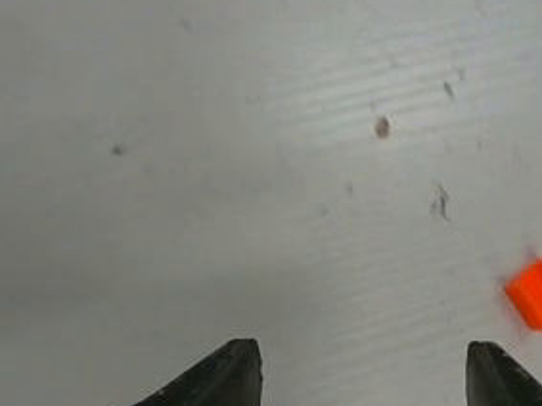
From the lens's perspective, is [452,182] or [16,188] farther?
[452,182]

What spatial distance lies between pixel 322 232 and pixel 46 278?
6.8cm

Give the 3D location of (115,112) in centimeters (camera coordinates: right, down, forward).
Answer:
(-3.7, -2.2, 19.7)

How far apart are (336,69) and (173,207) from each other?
5.9cm

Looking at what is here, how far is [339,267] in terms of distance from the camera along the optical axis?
200 millimetres

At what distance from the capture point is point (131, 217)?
193 mm

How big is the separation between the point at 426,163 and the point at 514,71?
0.043 metres

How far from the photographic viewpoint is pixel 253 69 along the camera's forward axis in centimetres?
20.6

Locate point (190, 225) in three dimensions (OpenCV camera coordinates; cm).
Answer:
(-2.0, 0.6, 19.5)

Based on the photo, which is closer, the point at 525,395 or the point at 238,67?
the point at 525,395

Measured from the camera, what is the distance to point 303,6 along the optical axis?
0.213 meters

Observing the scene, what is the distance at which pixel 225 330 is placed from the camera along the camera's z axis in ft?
0.628

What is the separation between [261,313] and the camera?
0.194m

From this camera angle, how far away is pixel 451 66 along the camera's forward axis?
0.218m

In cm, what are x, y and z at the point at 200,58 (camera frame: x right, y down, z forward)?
(-1.7, -3.7, 20.4)

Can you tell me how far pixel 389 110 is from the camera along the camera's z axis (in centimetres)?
21.2

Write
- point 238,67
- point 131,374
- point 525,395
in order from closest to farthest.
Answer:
point 525,395 → point 131,374 → point 238,67

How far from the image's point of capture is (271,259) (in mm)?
197

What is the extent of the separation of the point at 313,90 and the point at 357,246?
4.4 cm

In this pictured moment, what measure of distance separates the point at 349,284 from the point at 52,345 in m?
0.074

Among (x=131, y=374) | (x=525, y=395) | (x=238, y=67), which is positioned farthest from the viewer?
(x=238, y=67)

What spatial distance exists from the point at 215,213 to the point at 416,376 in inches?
2.72

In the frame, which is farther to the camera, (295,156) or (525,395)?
(295,156)
